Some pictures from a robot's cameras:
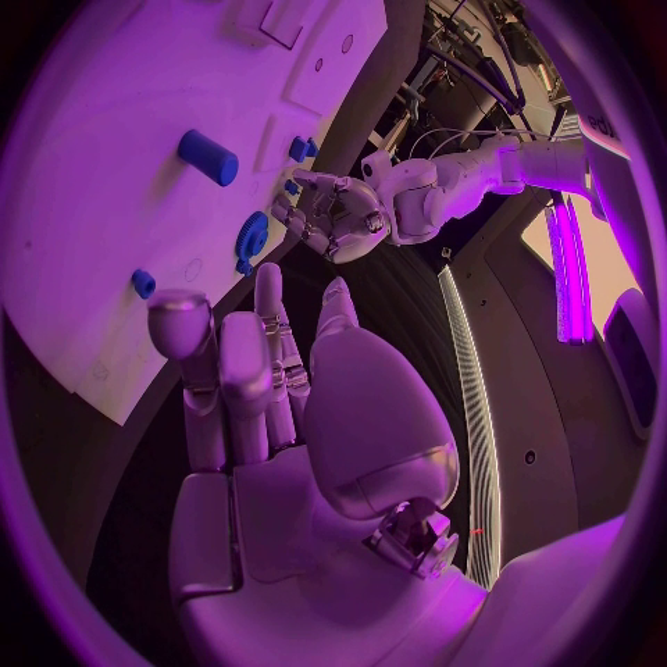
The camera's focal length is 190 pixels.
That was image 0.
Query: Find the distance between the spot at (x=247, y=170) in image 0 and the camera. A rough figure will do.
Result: about 152 mm
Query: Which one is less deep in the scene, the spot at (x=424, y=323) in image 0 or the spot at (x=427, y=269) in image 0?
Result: the spot at (x=424, y=323) in image 0
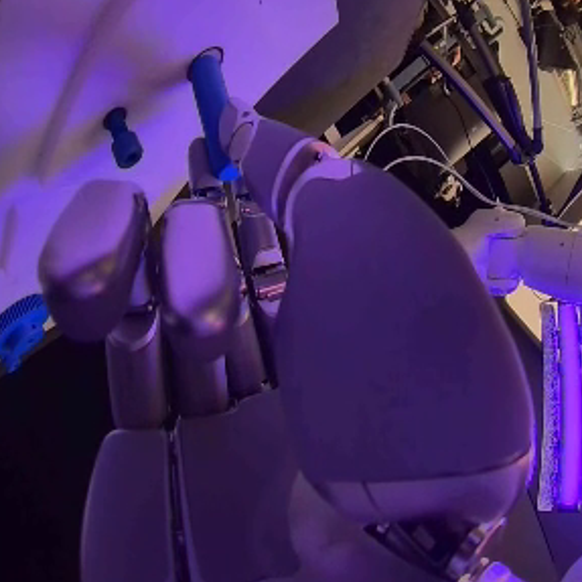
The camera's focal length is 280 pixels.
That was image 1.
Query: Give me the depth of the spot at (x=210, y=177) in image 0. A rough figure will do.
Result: about 75 mm
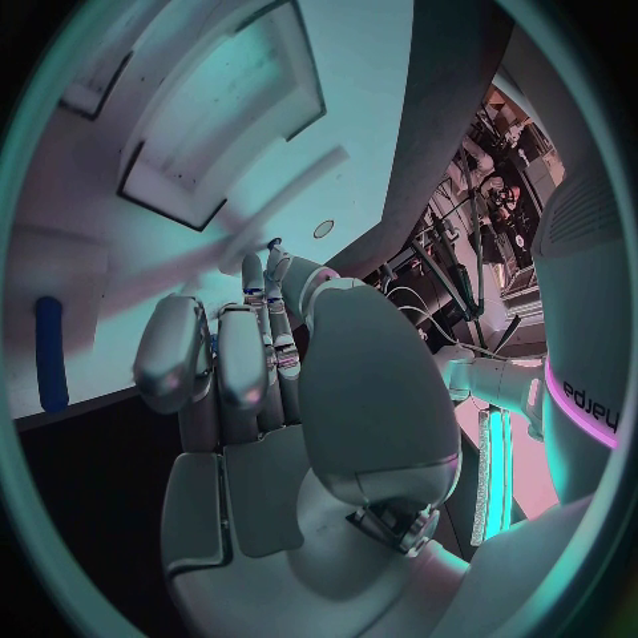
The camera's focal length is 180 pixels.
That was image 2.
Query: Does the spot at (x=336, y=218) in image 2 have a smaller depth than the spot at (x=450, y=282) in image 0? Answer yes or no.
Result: yes
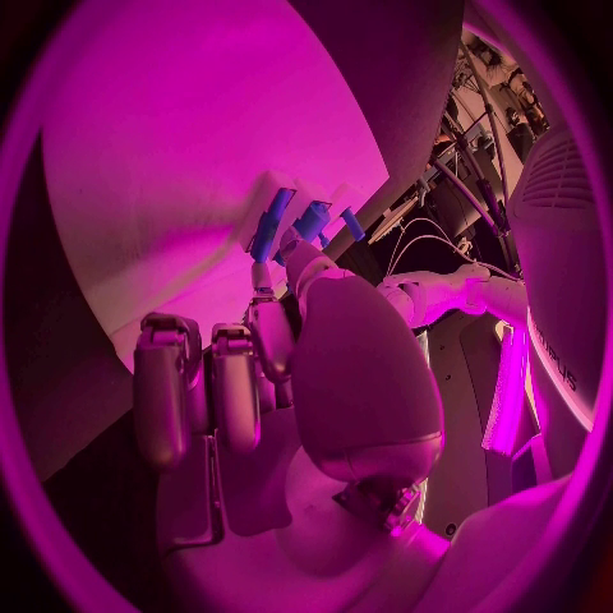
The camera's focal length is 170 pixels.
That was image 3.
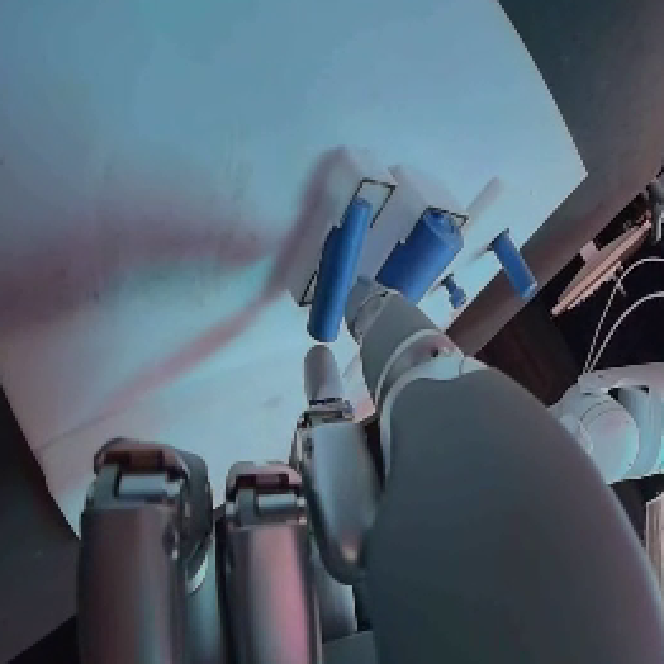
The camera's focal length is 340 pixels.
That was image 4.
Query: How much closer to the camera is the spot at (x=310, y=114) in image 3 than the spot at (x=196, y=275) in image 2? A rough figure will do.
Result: 36 mm
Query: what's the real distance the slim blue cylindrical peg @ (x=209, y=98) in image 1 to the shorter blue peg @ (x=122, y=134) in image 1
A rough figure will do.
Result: about 42 mm
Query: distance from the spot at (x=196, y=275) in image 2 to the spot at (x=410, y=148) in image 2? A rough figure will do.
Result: about 210 mm
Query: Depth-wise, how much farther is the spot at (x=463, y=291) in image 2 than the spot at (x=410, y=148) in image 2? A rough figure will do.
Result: about 418 mm
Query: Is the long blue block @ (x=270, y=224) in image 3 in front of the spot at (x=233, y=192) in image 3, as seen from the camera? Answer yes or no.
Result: no
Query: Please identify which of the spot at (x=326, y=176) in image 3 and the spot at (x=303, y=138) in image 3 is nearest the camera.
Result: the spot at (x=303, y=138) in image 3
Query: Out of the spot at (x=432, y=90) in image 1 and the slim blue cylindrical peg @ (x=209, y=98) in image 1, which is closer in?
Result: the slim blue cylindrical peg @ (x=209, y=98) in image 1
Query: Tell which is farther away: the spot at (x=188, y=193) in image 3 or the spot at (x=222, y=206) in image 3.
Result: the spot at (x=222, y=206) in image 3
